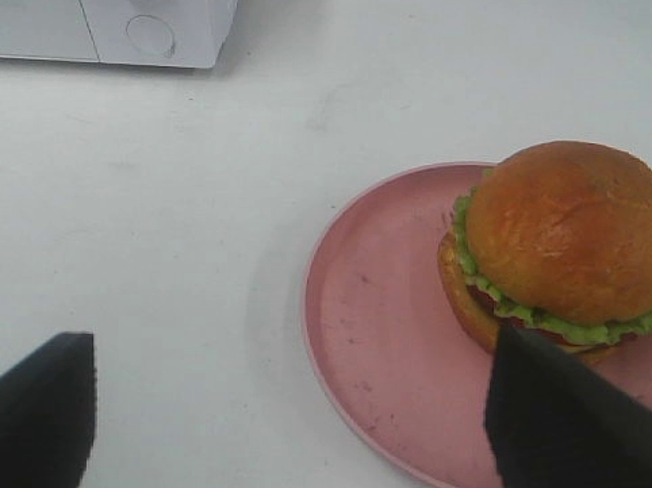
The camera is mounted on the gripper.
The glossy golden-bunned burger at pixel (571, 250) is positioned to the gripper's right.
